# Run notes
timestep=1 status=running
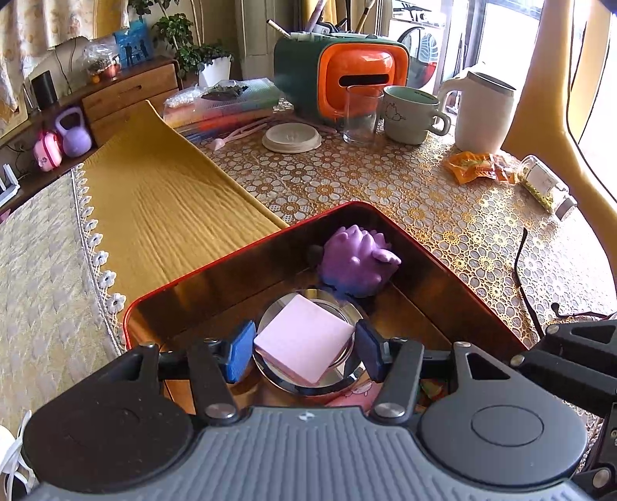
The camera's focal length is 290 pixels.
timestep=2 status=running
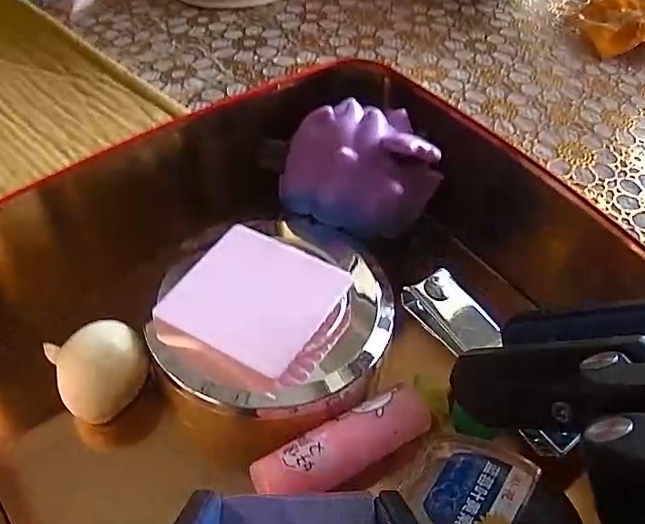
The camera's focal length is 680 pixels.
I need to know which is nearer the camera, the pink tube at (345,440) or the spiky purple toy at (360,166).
the pink tube
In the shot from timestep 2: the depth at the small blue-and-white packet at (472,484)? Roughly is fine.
0.17 m
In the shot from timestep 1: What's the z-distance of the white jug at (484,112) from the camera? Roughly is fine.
0.32 m
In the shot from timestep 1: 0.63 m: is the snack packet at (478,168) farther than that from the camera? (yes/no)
no
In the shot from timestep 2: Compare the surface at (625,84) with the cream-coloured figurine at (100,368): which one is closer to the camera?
the cream-coloured figurine at (100,368)
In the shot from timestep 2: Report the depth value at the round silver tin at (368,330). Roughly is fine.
0.19 m
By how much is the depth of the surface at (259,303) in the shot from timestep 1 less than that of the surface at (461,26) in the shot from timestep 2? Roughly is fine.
0.19 m
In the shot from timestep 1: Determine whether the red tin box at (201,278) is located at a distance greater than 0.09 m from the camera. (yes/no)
yes
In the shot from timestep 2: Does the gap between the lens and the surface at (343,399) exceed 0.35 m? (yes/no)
no
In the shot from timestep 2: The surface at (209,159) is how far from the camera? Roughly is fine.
0.23 m
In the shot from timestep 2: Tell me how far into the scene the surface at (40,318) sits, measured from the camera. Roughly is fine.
0.22 m
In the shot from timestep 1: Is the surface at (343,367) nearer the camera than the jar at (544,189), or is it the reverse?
the surface at (343,367)
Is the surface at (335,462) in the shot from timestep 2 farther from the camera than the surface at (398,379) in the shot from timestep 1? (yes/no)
yes
